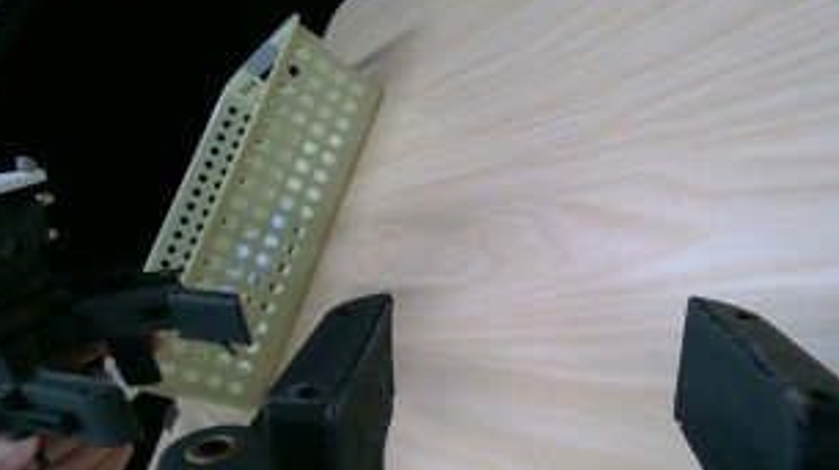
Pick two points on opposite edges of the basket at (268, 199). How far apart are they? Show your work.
Actual span ≈ 27.2 cm
Opposite edges: (181, 397), (318, 38)
Span in pixels = √((318 − 181)² + (397 − 38)²) = 384 px
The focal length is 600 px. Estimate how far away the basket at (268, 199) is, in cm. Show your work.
Distance from the camera = focal length × actual span ÷ span in pixels = 600 × 27.2 ÷ 384 = 42.5 cm
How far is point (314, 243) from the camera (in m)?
0.45
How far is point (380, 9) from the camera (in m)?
0.57
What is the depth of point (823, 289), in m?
0.15
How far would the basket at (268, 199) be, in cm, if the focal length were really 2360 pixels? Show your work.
Distance from the camera = focal length × actual span ÷ span in pixels = 2360 × 27.2 ÷ 384 = 167.2 cm
